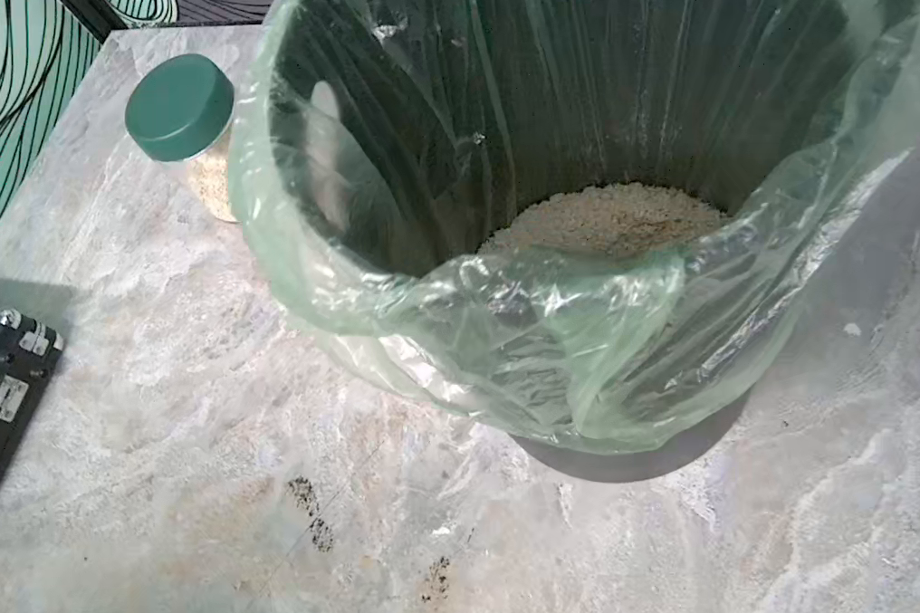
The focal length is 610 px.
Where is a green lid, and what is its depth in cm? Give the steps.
Pixel: (180, 100)
Endpoints: (141, 147), (219, 69)
Apparent size = sqrt((219 - 141)^2 + (147 - 69)^2) = 110 px
Actual size: about 8.0 cm
Distance = focal length * actual size / apparent size = 610 * 8.0 / 110 = 44.4 cm
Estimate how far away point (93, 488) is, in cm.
47.4
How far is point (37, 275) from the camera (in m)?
0.589
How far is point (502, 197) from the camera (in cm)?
38.0
